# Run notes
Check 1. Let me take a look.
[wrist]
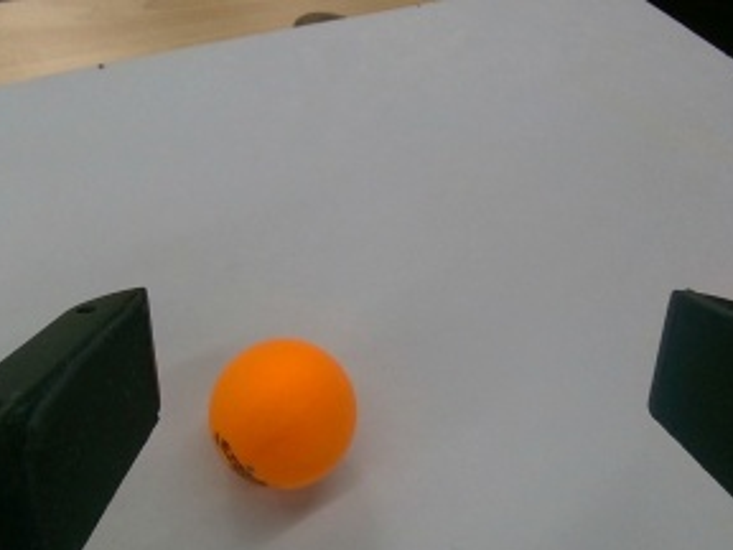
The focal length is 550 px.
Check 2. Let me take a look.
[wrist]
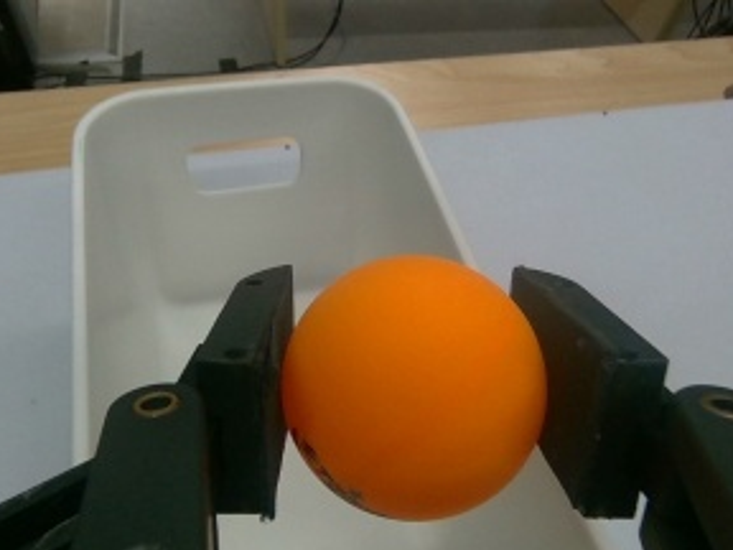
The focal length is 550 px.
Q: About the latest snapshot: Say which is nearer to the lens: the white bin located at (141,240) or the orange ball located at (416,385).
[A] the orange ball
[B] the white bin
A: A
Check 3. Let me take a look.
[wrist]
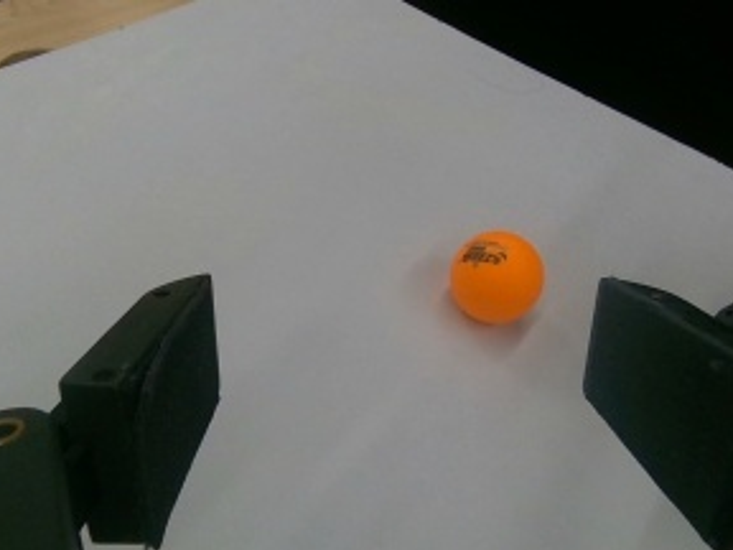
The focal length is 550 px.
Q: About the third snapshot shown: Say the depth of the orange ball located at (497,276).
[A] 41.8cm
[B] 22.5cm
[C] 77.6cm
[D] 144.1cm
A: B
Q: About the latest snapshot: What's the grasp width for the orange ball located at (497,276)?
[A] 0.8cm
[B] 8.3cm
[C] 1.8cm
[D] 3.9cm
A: D
